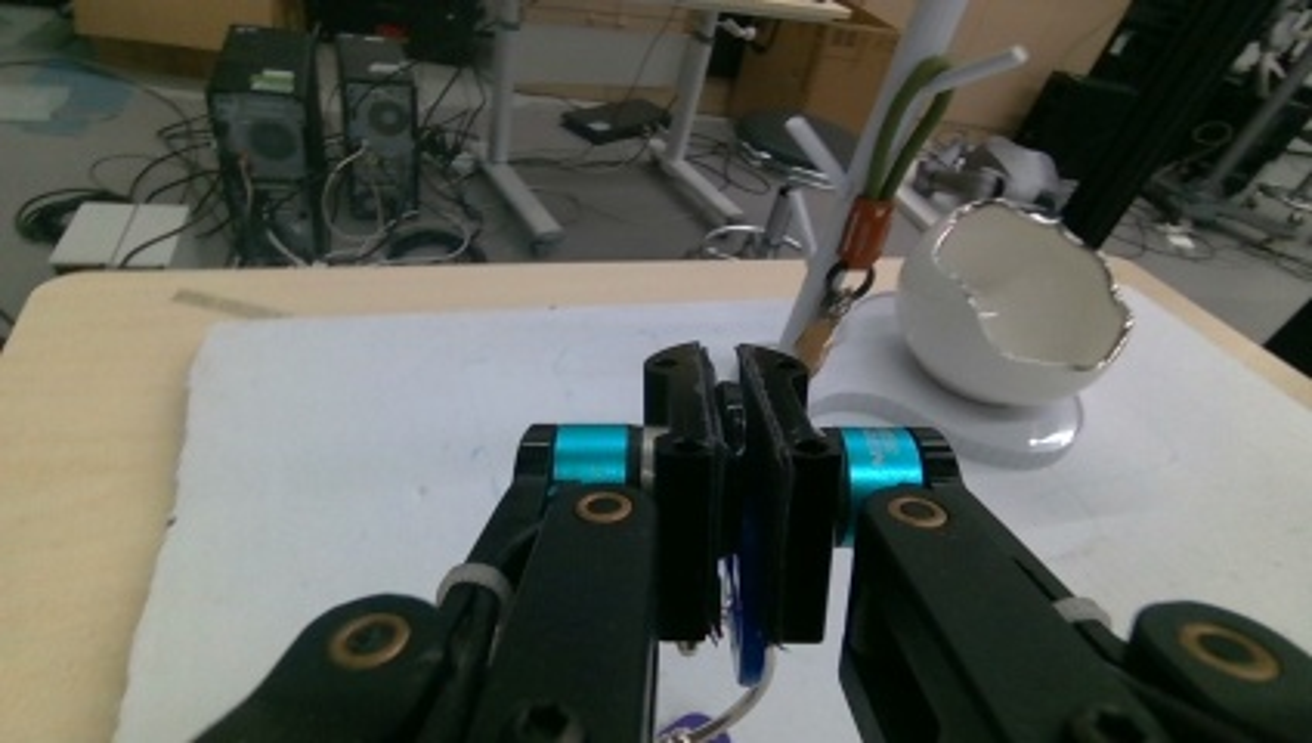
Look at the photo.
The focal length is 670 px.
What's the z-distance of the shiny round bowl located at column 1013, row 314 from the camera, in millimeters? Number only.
472
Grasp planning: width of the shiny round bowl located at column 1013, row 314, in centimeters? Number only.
12.7
